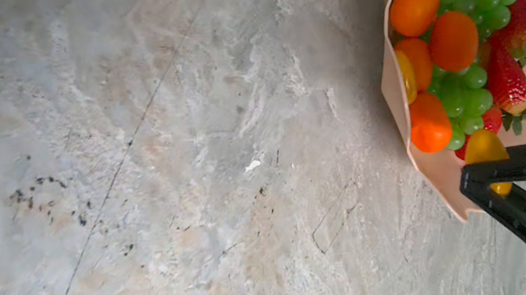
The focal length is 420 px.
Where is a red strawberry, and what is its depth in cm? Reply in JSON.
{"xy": [508, 85], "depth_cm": 34.7}
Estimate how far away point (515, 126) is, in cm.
37.2
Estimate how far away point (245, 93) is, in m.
0.252
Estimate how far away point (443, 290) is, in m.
0.391
